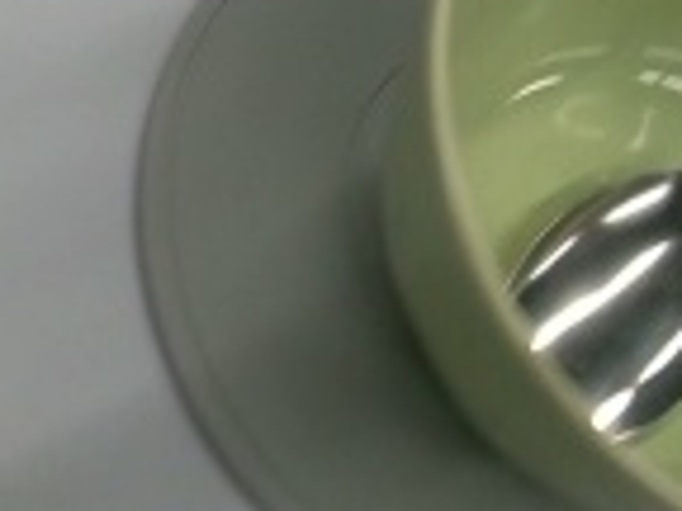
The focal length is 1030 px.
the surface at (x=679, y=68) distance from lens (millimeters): 214
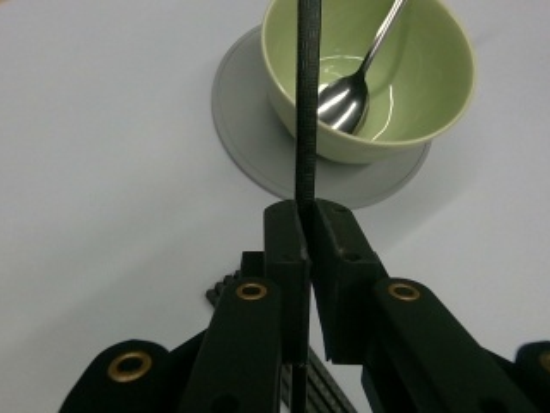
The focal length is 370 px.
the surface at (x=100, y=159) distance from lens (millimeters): 236
